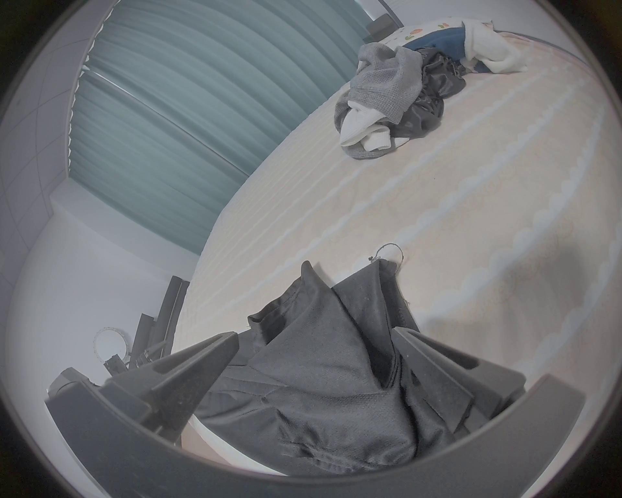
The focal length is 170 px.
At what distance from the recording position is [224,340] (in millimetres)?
75

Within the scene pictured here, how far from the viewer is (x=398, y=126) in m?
0.194

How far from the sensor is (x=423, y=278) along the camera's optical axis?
12.8cm

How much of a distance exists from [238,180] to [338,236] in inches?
63.60

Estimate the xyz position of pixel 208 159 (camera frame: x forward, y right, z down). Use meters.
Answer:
(1.292, -0.942, -0.830)

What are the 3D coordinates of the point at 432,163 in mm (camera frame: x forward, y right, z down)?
(165, 151, -105)

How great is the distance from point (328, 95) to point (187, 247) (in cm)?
253.7

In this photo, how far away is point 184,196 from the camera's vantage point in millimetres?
1547

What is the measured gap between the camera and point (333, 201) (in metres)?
0.269

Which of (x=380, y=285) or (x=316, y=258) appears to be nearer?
(x=380, y=285)

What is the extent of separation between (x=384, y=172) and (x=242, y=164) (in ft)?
5.011

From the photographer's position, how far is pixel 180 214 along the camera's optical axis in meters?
1.703

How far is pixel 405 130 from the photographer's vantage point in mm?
195

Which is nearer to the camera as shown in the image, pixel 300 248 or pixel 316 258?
pixel 316 258

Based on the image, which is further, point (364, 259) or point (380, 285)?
point (364, 259)

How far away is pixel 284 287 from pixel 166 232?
2.537 meters

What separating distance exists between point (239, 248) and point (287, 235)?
0.819 feet

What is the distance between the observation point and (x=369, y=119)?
0.643ft

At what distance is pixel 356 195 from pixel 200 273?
0.942 meters

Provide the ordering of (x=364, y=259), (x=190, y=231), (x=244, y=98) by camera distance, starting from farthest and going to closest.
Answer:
1. (x=190, y=231)
2. (x=244, y=98)
3. (x=364, y=259)

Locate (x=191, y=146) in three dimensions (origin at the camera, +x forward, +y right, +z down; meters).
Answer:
(1.171, -1.075, -0.921)

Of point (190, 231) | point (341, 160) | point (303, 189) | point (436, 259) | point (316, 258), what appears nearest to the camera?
point (436, 259)

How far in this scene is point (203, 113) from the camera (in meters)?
0.980
